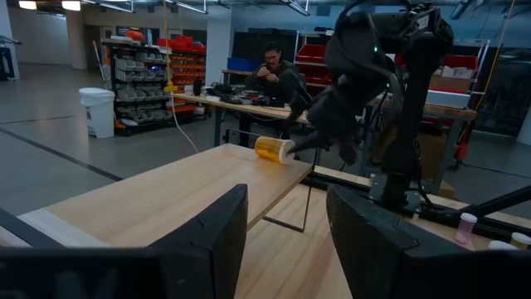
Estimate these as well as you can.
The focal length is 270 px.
How far off is the white cap near (286, 152) from whoever took this picture? Measure in centimetres.
Around 49.4 cm.
